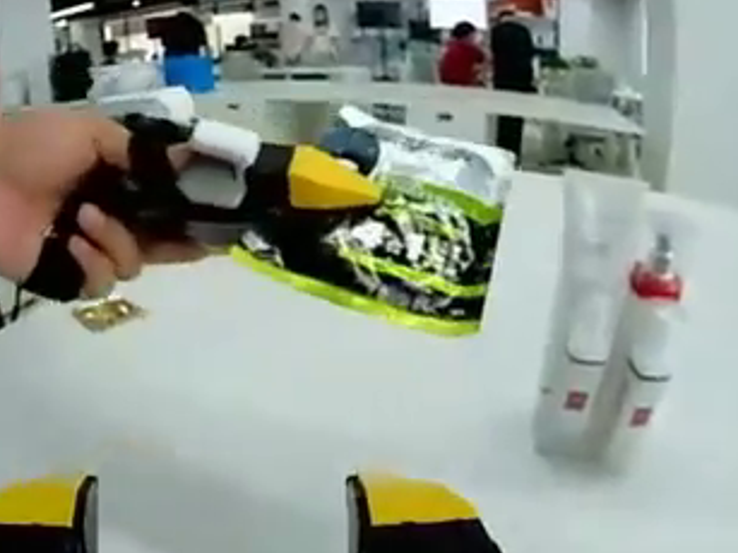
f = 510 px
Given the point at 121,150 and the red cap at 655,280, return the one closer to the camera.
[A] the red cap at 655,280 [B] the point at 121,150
[B]
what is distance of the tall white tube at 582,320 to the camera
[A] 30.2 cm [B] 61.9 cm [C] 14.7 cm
[A]
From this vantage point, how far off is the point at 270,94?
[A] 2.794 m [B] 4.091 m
[A]
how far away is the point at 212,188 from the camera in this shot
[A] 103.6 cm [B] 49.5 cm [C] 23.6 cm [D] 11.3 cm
[C]
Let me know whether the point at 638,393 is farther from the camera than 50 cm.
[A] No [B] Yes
[A]
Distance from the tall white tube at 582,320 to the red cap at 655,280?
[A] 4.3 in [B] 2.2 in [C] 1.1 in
[B]
